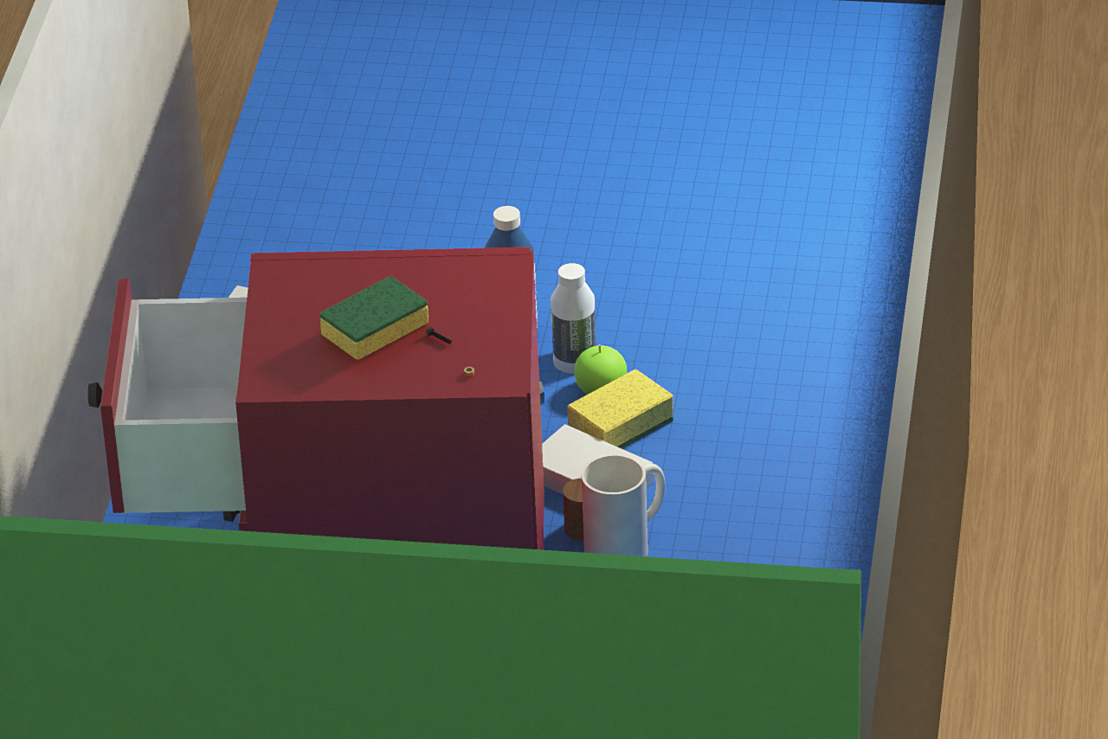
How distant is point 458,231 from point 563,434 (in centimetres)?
45.2

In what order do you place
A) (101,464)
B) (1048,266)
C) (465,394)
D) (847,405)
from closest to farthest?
(465,394) < (847,405) < (101,464) < (1048,266)

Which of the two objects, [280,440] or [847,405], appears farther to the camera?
[847,405]

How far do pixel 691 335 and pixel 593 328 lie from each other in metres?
0.135

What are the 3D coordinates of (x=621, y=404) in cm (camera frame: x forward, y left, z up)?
(522.7, -7.6, -3.9)

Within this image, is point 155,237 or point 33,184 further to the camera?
point 155,237

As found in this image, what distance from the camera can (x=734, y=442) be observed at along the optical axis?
522.7 centimetres

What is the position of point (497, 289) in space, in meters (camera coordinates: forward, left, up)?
(4.910, 0.060, 0.085)

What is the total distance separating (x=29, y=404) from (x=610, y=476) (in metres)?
0.747

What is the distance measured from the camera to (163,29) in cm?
596.7

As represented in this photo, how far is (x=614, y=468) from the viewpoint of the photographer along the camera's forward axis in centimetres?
504.9

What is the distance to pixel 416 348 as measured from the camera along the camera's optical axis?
15.858ft

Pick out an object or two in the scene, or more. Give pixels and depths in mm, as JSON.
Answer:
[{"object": "sponge", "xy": [374, 318], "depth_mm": 4828}]

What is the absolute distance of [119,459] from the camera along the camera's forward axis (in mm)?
4845

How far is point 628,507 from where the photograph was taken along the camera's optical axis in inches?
196.90

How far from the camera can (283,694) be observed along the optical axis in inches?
174.40

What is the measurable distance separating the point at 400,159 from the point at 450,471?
94.4cm

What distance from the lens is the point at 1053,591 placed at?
6.150 meters
